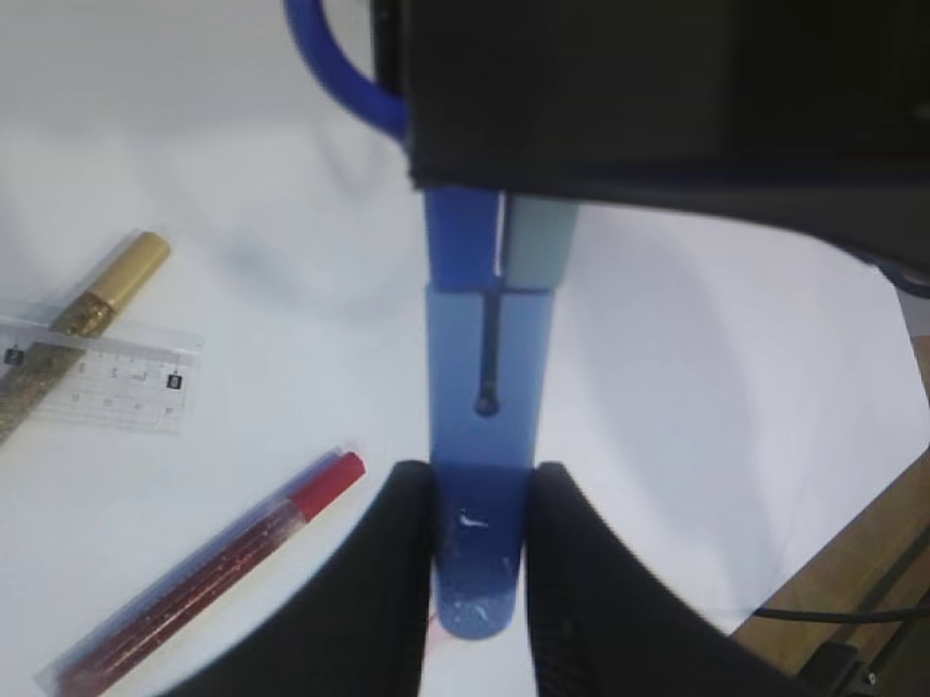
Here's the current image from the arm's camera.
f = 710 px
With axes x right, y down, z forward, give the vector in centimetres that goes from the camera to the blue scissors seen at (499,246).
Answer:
0.4, -1.0, 8.8
